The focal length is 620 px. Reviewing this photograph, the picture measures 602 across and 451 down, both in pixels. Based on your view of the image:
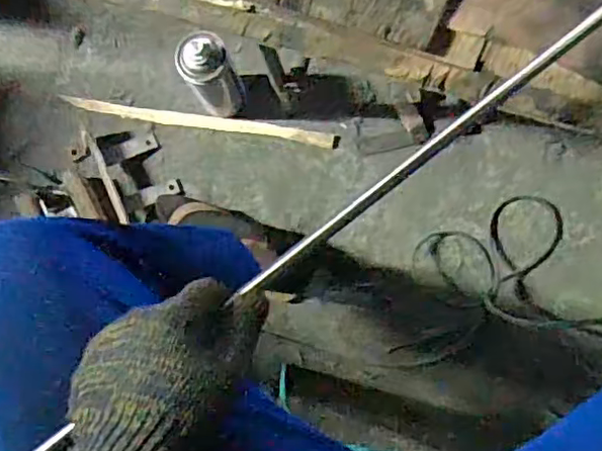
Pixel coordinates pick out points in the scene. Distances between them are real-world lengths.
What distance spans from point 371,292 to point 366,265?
0.127 ft

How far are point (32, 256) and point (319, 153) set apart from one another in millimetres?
485

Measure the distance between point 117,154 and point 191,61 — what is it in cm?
21.4

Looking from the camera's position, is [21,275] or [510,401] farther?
[510,401]

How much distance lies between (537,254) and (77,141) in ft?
2.144

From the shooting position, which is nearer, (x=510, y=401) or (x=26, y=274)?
(x=26, y=274)

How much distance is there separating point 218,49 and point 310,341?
0.405 metres

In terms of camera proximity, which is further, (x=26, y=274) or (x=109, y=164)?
(x=109, y=164)

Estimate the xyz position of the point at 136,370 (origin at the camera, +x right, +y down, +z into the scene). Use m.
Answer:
(-0.096, 0.084, 0.352)

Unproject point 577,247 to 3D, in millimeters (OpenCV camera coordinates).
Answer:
(371, 29, 847)

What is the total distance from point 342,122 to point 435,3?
39.6 centimetres

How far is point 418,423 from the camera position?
840 millimetres

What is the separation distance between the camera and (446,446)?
0.822 m

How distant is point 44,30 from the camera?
2.946ft

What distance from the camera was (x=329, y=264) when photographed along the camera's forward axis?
0.860 m

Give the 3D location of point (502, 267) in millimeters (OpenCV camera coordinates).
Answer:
(269, 56, 837)

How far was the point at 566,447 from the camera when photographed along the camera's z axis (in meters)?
0.445

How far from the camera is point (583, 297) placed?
0.835 meters

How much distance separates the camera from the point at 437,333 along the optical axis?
85.0cm

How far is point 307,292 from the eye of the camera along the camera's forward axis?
33.63 inches

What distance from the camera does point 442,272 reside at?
2.799 feet
